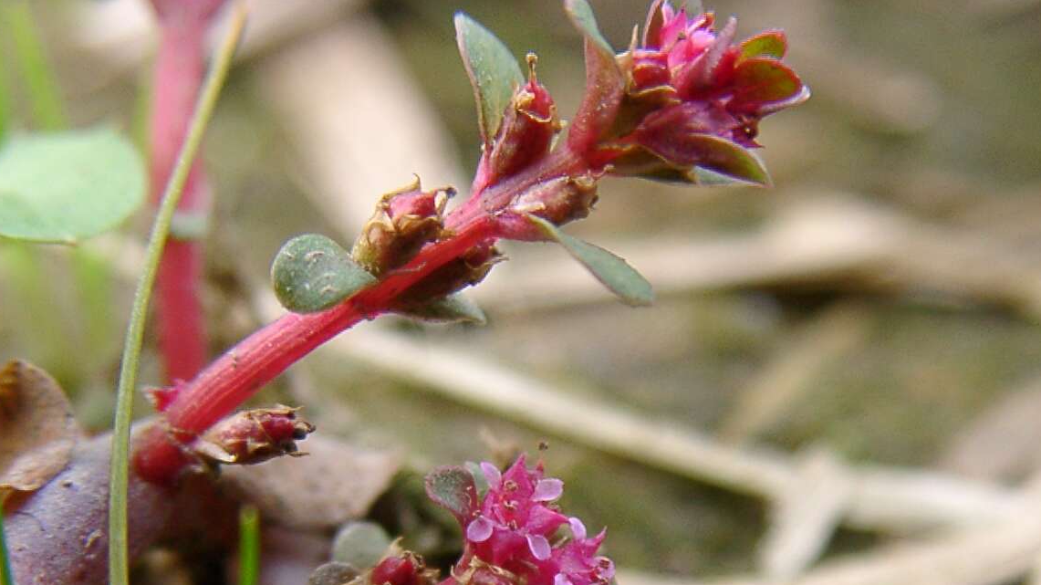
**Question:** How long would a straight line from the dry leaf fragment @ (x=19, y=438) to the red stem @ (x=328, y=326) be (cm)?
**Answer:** 1.7

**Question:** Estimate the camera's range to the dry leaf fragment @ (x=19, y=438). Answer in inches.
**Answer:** 3.3

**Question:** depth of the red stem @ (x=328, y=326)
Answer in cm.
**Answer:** 7.8

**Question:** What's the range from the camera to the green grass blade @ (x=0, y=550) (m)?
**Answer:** 0.074

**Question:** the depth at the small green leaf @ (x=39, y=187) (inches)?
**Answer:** 3.6

